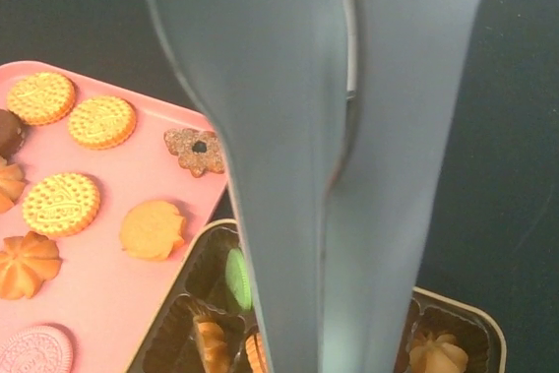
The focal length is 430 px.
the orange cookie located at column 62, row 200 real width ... 49 millimeters
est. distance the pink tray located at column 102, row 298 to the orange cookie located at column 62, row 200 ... 74 millimeters
